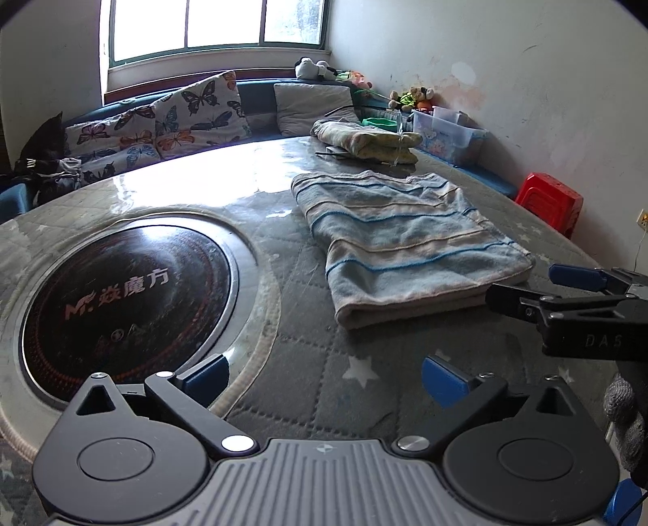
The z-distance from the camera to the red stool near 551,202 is 1063 mm.
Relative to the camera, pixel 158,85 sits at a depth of 1603 mm.
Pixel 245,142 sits 1610 mm from the camera.
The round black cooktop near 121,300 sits 218 mm from the camera.
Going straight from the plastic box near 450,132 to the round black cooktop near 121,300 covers 1772 mm.
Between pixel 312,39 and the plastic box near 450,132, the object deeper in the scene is pixel 312,39.
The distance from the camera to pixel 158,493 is 43 mm.
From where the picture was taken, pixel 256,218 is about 321 mm away.
